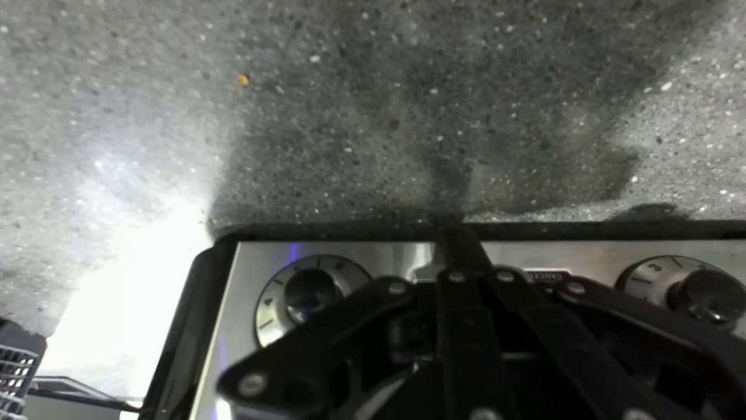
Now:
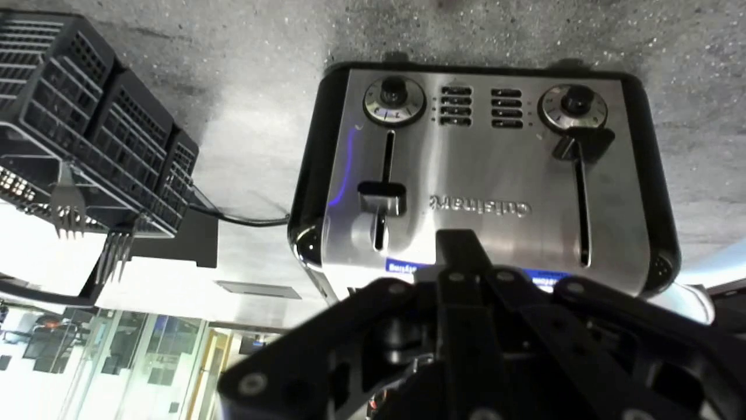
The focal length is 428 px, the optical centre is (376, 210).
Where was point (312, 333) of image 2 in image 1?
on the gripper
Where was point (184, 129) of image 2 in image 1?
[12, 320]
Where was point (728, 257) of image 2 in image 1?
out of view
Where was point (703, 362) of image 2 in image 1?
on the gripper
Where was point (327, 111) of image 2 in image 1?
[187, 332]
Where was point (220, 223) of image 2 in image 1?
[125, 412]
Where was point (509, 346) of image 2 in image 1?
on the gripper
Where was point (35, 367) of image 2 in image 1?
out of view
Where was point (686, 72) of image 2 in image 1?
out of view
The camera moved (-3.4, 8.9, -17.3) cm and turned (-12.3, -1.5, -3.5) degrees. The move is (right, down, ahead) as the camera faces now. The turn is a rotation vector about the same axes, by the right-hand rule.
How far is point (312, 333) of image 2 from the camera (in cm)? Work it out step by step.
In image 1: it moves with the camera, so can't triangulate
Depth by eye: about 10.0 cm
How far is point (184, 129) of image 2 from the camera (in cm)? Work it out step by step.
In image 1: (12, 320)
Lens distortion: small
Without the rotation = (12, 320) rotated by (12.3, 1.5, 3.5) degrees = (37, 204)
Disparity in x = 37 - 184 = -147 px
Pixels from centre = 37 - 376 = -339 px
Depth = (focal length * move right - pixels from centre * move ahead) / disparity = (428 * (-3.4) - (-339) * (-17.3)) / (-147) = (-1455.2 - 5864.7) / (-147) = -7319.9 / (-147) = 49.8 cm
